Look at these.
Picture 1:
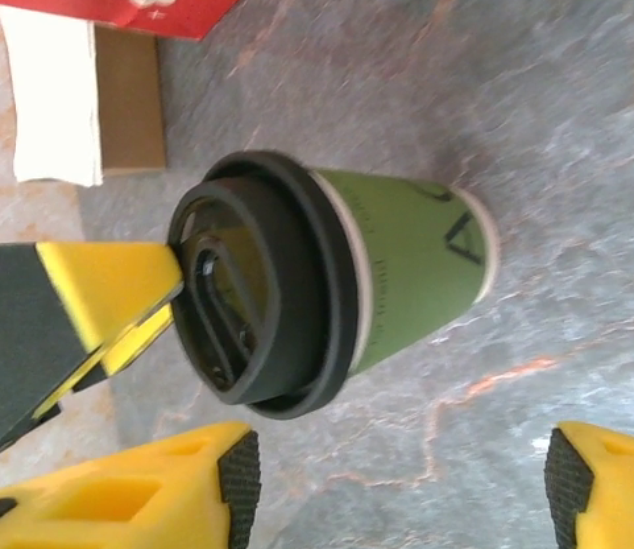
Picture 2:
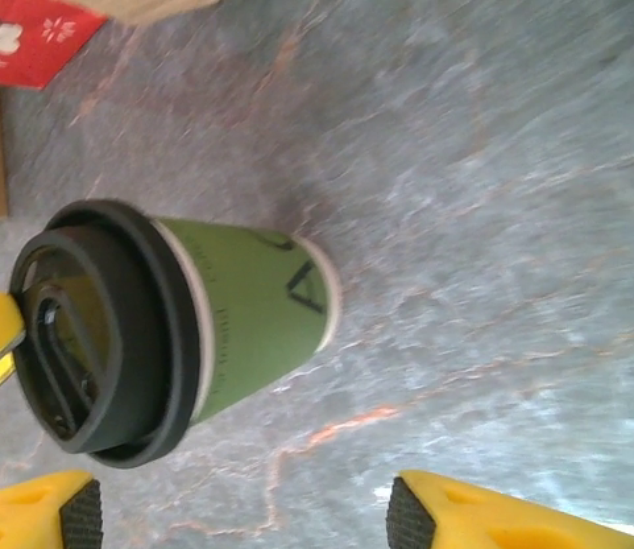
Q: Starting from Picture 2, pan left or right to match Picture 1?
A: left
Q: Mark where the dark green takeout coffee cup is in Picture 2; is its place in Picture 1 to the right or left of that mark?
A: right
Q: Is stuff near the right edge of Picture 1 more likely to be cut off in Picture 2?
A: no
